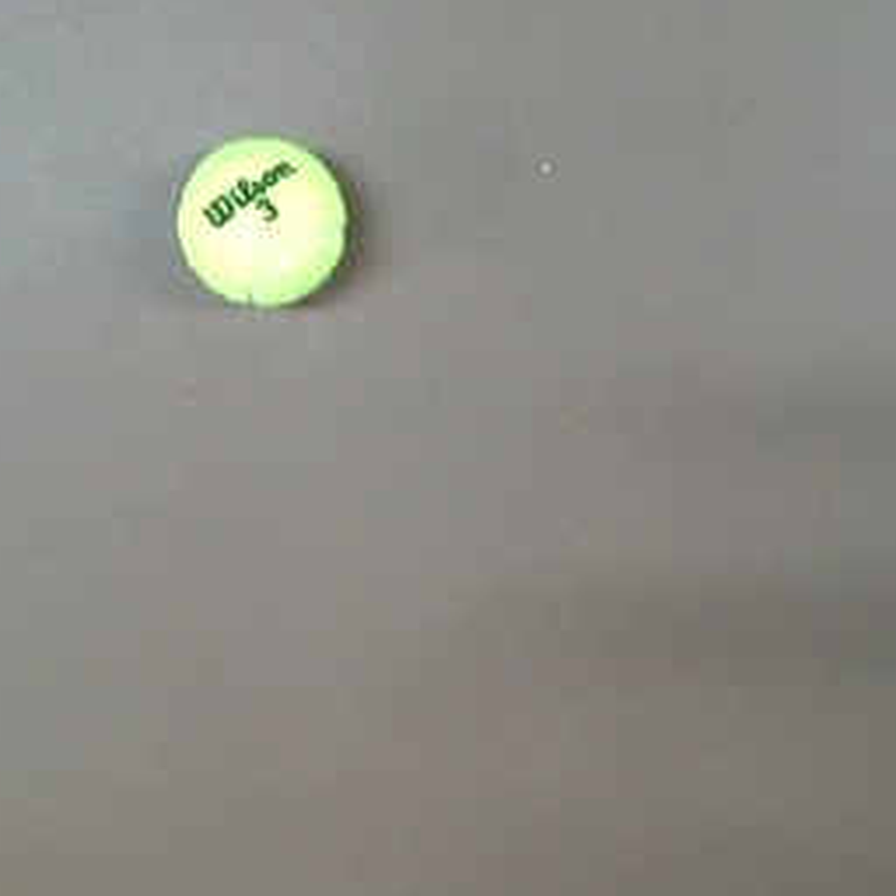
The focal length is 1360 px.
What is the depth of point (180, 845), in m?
0.654
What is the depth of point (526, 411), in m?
0.610
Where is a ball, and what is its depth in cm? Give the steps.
Pixel: (260, 222)
Opposite edges: (176, 224), (348, 224)
Span in pixels = 348 - 176 = 172 px
Physical span ≈ 7.0 cm
Distance from the camera = focal length * physical span / span in pixels = 1360 * 7.0 / 172 = 55.3 cm
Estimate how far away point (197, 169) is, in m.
0.555
